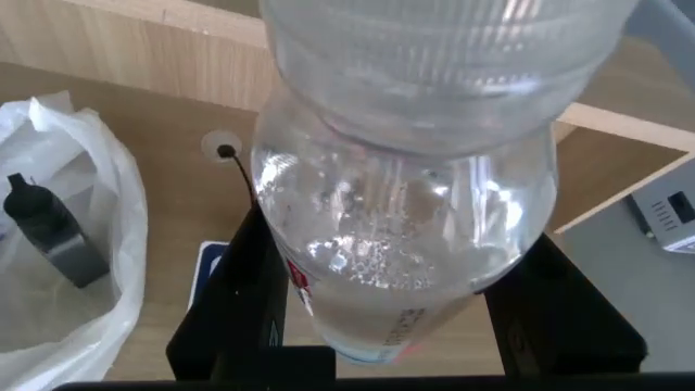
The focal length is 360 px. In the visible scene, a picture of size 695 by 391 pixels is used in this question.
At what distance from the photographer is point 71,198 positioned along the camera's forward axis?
418 millimetres

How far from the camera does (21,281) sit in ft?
1.205

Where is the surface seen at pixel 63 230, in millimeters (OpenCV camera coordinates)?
(-264, 35, 327)

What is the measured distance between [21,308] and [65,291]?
0.122ft

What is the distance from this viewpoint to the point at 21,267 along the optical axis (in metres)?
0.373

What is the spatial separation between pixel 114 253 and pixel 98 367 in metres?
0.107

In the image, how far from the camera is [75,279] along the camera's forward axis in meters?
0.369

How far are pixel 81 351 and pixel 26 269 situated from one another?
0.459ft

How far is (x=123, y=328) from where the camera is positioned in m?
0.333

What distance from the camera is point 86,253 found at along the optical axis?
0.354m

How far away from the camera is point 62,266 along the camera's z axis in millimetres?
344

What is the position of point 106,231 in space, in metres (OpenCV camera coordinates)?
(-0.274, 0.045, 0.403)

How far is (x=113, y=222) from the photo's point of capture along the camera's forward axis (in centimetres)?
38.9

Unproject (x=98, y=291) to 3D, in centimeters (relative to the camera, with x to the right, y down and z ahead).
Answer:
(-27.4, 11.0, 38.7)

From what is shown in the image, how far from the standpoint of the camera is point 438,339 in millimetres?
428
